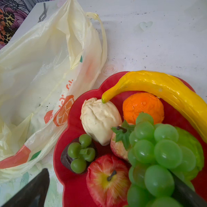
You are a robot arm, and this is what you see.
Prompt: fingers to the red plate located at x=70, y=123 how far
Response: Around 140 mm

